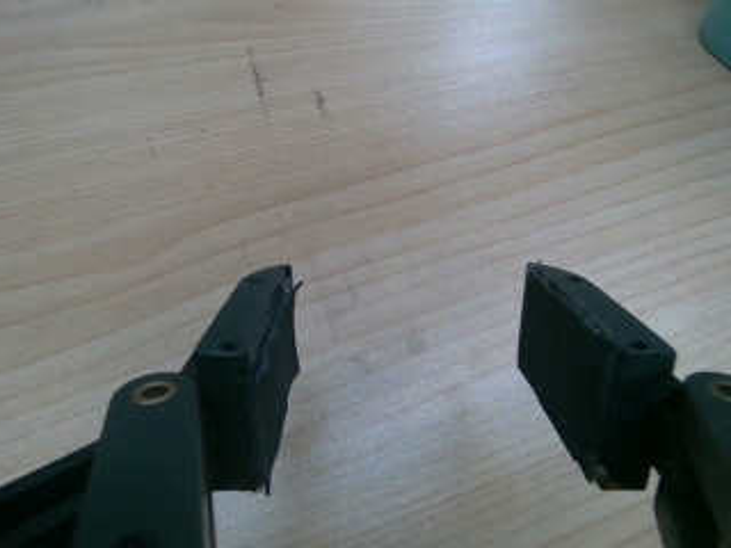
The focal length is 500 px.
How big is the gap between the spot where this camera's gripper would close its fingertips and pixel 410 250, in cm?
4.9

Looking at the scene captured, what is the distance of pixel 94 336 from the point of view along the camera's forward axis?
0.142 meters

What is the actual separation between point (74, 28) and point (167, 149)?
84 millimetres

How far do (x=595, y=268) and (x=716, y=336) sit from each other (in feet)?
0.127

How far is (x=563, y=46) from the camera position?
0.210 meters

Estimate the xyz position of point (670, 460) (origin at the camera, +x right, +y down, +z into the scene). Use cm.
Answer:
(4.2, 2.6, 6.9)

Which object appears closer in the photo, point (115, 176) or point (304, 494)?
point (304, 494)

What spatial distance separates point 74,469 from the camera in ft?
0.204

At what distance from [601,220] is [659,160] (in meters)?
0.038

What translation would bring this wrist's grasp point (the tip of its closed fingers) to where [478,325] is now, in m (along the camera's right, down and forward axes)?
(0.026, 0.008, 0.034)

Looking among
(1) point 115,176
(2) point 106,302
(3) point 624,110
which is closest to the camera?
(2) point 106,302

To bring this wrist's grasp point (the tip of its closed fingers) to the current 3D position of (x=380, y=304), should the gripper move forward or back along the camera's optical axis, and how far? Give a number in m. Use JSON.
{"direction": "forward", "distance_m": 0.036}

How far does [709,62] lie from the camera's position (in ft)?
0.683

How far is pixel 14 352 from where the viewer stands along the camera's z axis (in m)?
0.139

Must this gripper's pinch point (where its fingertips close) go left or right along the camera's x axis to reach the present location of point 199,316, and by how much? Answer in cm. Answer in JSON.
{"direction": "left", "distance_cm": 5.7}

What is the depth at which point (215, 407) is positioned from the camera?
0.233 ft

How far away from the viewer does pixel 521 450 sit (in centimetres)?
13.0

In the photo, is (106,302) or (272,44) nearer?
(106,302)

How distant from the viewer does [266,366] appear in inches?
3.07

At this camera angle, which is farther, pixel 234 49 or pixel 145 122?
pixel 234 49

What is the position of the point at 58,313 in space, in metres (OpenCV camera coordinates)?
(-0.091, 0.012, 0.145)

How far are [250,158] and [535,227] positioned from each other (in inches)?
3.98

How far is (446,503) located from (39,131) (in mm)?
186

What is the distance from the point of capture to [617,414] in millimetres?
73

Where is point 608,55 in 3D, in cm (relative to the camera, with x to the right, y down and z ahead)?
(10.2, -9.1, 20.8)

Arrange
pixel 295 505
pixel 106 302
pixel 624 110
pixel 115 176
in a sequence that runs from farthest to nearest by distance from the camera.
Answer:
1. pixel 624 110
2. pixel 115 176
3. pixel 106 302
4. pixel 295 505

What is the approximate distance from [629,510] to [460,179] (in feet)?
0.360
